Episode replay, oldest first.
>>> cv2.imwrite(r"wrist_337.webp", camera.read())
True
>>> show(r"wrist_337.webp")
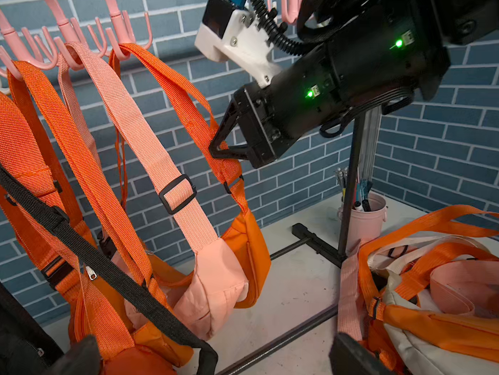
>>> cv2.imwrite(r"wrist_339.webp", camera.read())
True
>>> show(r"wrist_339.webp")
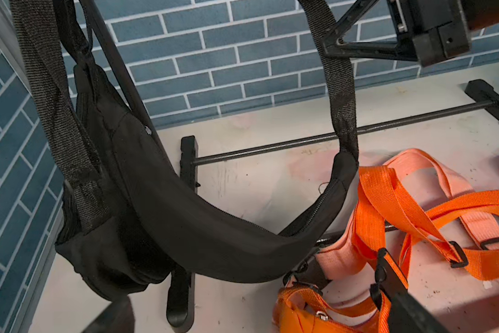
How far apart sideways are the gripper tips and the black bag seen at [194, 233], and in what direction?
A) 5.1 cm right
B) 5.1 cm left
B) 5.1 cm left
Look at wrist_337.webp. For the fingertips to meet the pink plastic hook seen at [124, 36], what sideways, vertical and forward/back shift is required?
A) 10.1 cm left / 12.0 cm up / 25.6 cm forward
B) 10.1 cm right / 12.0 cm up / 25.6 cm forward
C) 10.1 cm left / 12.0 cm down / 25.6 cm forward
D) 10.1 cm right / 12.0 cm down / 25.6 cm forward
A) 10.1 cm left / 12.0 cm up / 25.6 cm forward
